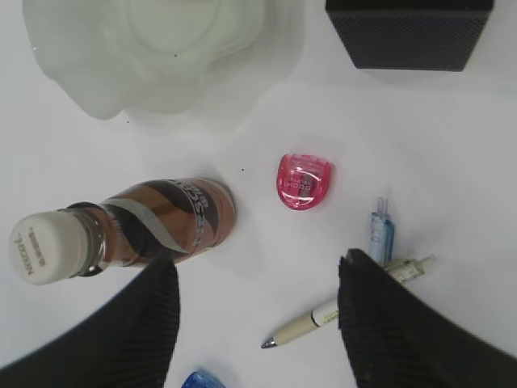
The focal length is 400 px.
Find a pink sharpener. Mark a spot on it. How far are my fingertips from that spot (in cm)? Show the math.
Where the fingertips would meet: pixel (256, 262), depth ≈ 12.1 cm
Pink sharpener: pixel (304, 182), depth ≈ 28.0 cm
Ahead = object depth - fingertip depth = 28.0 - 12.1 = 15.9 cm
Right of the fingertips ≈ 3.3 cm
Down from the fingertips ≈ -2.3 cm
Total distance = √(ahead² + right² + down²) = √(15.9² + 3.3² + (-2.3)²) = 16.4 cm
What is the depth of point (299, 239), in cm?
30.3
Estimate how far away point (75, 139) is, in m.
0.383
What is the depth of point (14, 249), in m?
0.184
